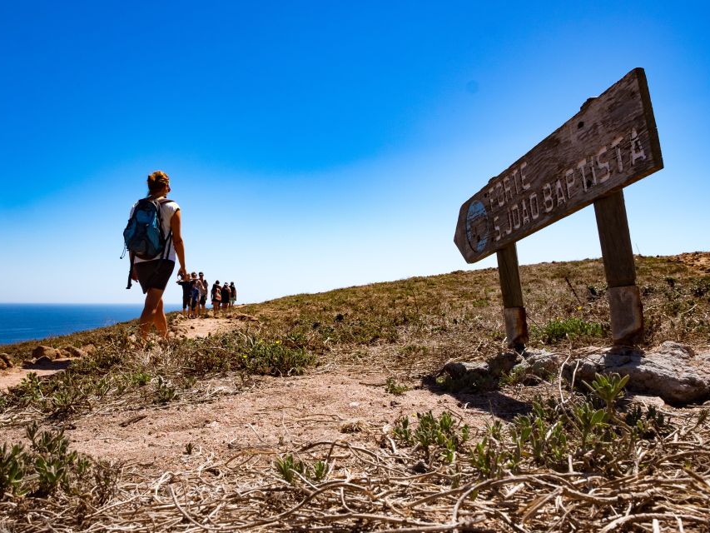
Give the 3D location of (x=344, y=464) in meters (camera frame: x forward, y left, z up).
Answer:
(2.14, 0.05, -0.96)

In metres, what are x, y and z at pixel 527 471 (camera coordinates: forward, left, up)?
(1.80, -0.69, -0.82)

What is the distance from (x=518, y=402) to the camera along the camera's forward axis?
334cm

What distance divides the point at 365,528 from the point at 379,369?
11.0 feet

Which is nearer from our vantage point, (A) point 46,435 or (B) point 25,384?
(A) point 46,435

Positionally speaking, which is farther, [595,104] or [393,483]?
[595,104]

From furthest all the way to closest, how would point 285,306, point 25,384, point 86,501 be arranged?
point 285,306 > point 25,384 > point 86,501

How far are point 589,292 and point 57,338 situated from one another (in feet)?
43.6

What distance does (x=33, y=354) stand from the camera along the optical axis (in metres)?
7.60

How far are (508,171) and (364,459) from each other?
366 centimetres

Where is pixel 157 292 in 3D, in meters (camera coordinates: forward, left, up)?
(5.86, 2.67, -0.36)

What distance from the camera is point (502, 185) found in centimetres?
496

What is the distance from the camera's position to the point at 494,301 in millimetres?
10198

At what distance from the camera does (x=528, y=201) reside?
450cm

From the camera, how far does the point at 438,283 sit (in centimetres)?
1507

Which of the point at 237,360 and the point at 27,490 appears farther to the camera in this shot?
the point at 237,360

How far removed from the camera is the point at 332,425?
9.52ft

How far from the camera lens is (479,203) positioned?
5445mm

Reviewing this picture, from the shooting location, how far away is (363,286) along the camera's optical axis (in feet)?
58.4

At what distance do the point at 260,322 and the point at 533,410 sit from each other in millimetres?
7991

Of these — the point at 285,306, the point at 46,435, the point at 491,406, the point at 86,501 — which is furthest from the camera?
the point at 285,306

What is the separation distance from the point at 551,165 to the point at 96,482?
13.7 ft

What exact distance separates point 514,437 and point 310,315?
894 centimetres
